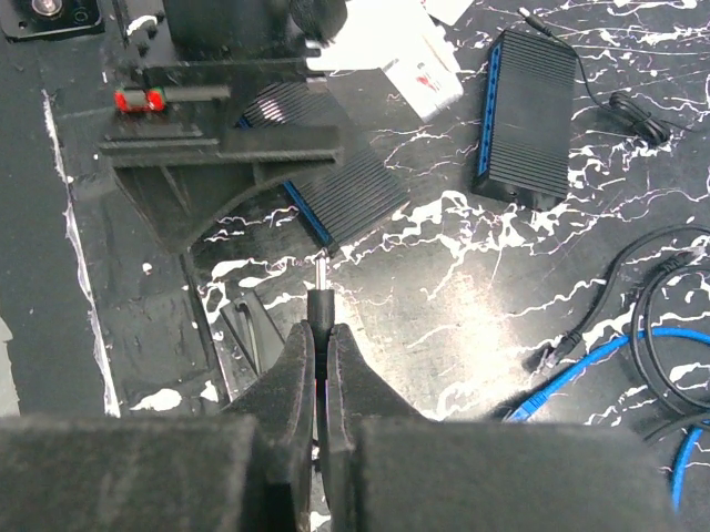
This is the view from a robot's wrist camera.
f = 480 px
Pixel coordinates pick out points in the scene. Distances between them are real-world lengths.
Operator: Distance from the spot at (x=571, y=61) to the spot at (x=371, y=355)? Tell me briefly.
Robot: About 29.3 centimeters apart.
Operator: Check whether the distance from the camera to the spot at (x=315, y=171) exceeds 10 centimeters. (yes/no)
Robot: yes
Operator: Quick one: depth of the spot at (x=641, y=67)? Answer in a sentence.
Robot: I'd say 45.9 centimeters.
